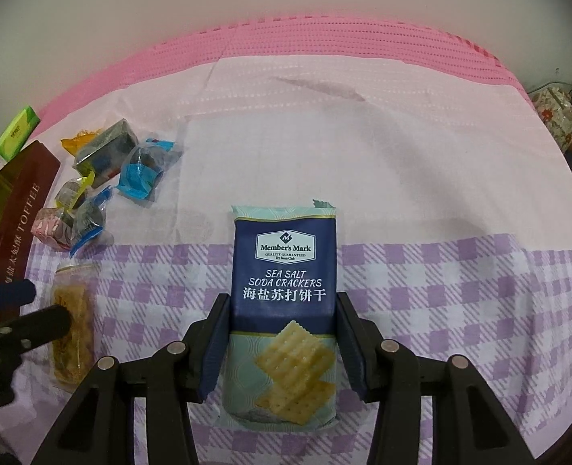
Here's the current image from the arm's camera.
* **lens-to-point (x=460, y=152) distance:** 15.3 cm
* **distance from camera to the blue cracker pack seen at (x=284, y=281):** 10.8 cm
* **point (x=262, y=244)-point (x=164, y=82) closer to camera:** point (x=262, y=244)
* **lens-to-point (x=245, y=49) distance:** 25.2 cm
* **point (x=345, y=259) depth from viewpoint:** 12.8 cm
